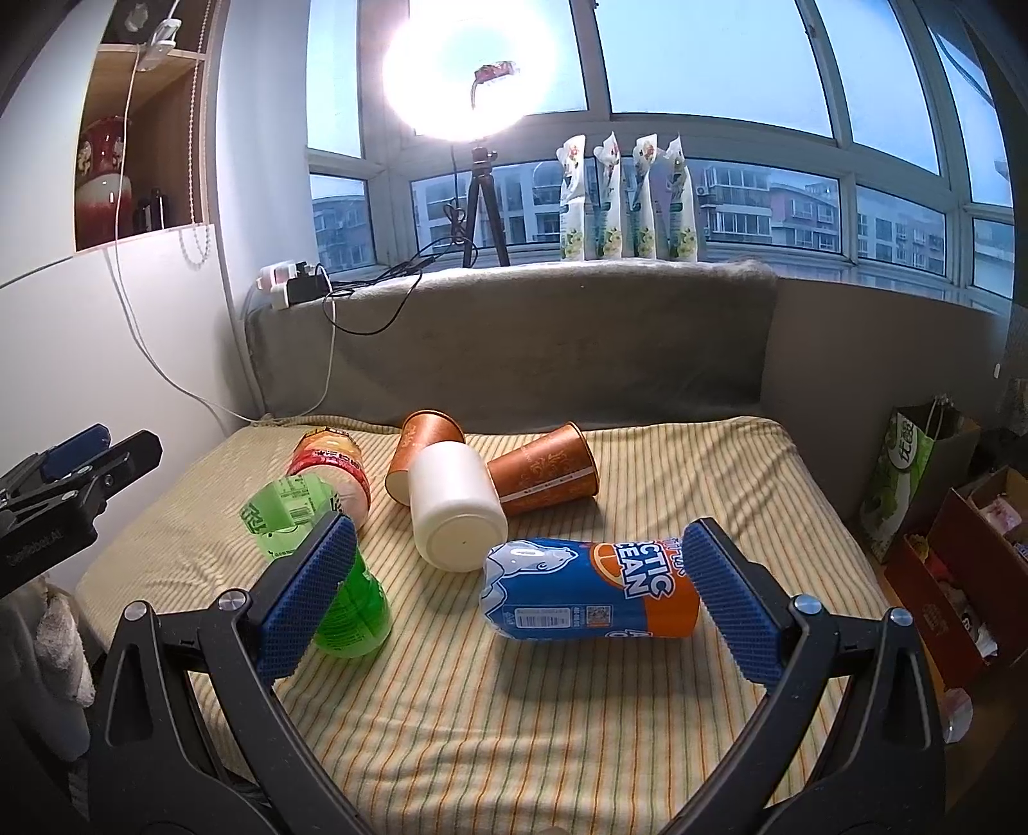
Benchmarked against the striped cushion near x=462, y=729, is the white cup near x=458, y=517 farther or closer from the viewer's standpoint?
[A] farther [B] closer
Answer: [A]
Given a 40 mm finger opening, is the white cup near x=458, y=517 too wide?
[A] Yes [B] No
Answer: [A]
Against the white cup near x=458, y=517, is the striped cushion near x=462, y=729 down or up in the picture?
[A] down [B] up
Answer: [A]
